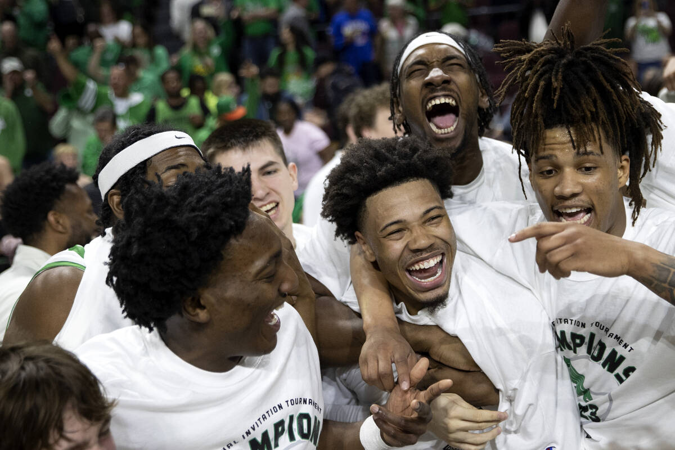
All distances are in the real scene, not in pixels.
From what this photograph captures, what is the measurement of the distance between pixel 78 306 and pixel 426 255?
4.51 ft

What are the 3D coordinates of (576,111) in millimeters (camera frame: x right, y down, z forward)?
(880, -418, 2818)

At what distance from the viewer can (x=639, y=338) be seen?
110 inches

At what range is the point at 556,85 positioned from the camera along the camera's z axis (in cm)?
282

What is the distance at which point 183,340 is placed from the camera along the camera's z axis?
2.49m

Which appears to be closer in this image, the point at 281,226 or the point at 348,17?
the point at 281,226

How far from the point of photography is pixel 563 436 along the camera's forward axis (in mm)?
2797

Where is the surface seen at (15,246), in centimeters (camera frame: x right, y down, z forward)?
(-234, 15, 555)

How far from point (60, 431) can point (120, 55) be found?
31.3ft

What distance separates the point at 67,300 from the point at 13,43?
344 inches

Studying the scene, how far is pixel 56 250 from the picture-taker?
4.43 metres

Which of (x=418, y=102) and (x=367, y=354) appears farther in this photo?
(x=418, y=102)

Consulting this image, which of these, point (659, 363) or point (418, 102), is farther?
point (418, 102)

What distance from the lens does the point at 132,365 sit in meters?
2.44

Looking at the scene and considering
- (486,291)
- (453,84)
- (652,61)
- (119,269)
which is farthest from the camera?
(652,61)

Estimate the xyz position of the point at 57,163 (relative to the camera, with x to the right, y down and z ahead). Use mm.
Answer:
(-1745, -384, 4770)

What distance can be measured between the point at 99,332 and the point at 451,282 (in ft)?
4.62

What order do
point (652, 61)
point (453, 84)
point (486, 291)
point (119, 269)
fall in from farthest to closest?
point (652, 61) → point (453, 84) → point (486, 291) → point (119, 269)

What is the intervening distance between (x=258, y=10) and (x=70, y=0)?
347cm

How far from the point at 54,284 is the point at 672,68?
11.2ft

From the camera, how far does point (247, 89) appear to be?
9891mm

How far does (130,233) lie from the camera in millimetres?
2422

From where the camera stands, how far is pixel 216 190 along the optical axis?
246 cm
